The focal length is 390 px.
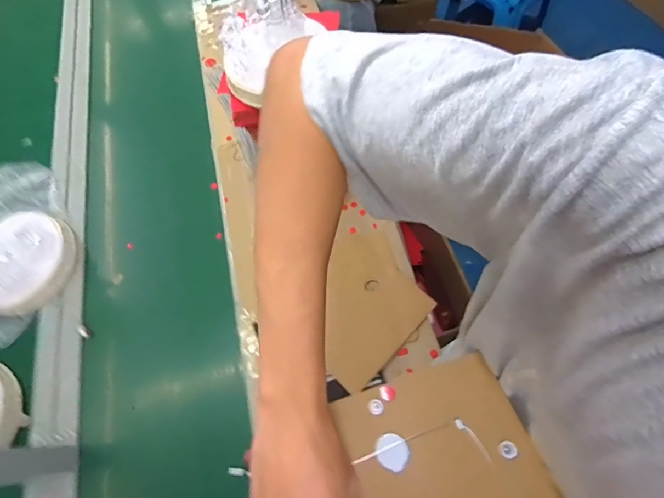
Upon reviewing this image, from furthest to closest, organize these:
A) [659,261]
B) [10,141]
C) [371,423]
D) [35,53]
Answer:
[35,53] > [10,141] > [371,423] > [659,261]

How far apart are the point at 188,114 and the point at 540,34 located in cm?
112.7

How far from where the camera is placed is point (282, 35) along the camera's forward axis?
2.378ft

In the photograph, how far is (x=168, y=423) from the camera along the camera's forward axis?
0.838m

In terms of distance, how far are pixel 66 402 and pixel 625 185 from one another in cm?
87.6

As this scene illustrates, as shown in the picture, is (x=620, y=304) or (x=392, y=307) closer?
(x=620, y=304)

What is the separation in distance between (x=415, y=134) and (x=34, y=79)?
1.292 m

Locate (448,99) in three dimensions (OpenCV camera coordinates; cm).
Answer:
(5.9, -7.5, 19.8)

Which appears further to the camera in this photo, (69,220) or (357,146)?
(69,220)

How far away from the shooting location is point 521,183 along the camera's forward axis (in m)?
0.178

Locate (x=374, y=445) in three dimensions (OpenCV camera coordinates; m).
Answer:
(0.036, 0.165, 0.332)

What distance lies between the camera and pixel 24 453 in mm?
578

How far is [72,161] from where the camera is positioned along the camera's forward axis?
0.940 metres

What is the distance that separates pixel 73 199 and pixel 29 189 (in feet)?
0.285

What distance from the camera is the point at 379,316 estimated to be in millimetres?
710

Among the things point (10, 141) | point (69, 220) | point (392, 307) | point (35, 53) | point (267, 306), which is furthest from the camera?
point (35, 53)

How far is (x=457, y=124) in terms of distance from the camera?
7.72 inches

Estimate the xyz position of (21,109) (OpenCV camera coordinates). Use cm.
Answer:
(-82.6, -37.1, 104.4)

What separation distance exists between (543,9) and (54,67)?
1.854m

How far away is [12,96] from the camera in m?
1.065

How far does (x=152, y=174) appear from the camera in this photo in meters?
1.031

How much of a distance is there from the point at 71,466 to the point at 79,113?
820mm

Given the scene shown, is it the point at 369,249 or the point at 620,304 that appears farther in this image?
the point at 369,249
